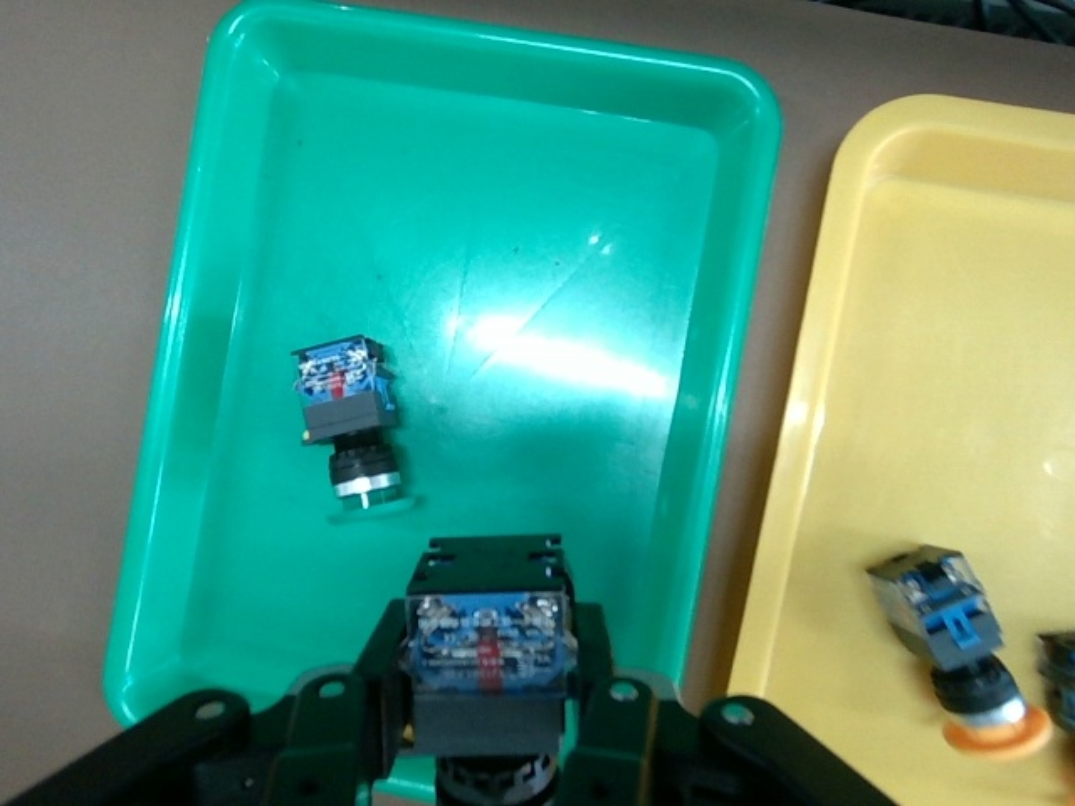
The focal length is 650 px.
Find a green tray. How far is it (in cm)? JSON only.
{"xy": [524, 209], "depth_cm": 30.0}
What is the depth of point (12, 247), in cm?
31.5
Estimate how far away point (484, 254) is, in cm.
30.1
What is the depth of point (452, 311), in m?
0.302
